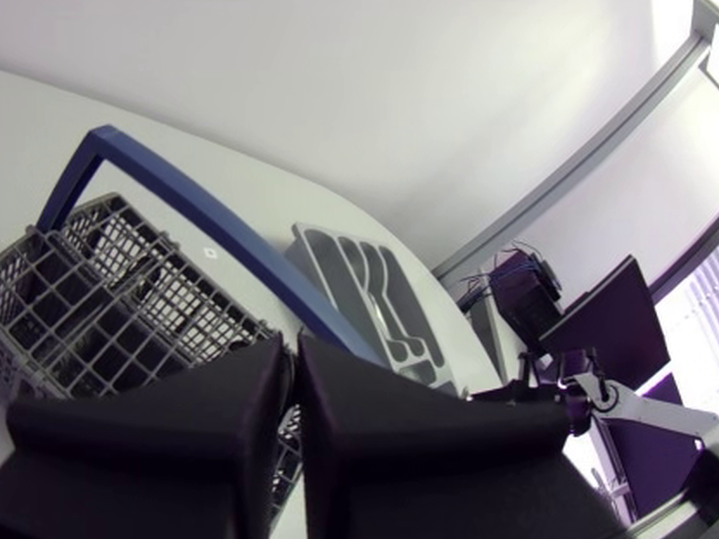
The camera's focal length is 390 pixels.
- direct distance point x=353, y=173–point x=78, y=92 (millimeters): 636
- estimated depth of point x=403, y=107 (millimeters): 799
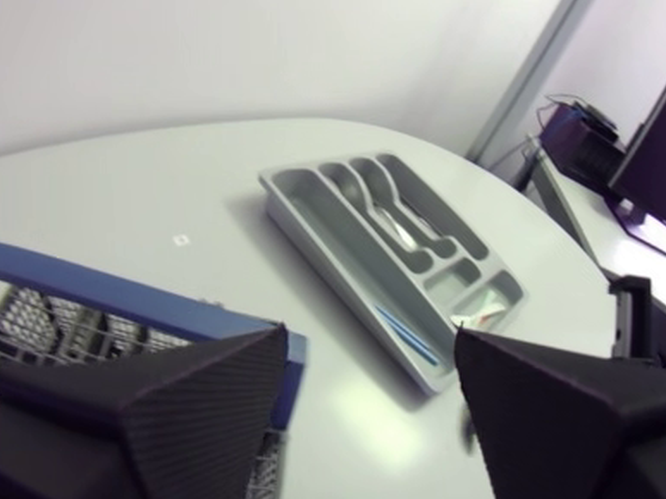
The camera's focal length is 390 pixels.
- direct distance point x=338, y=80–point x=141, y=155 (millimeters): 451
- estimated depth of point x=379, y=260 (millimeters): 503
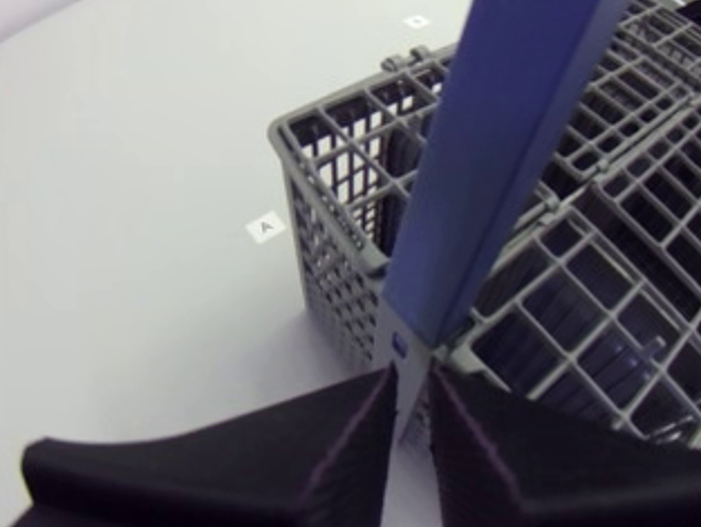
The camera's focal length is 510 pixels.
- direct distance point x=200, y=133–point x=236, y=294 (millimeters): 122
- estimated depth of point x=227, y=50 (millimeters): 360
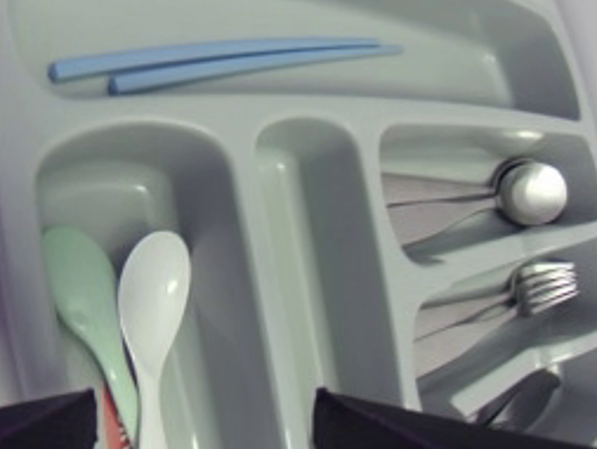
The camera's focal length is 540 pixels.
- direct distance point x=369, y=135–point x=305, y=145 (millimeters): 23
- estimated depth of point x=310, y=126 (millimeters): 180
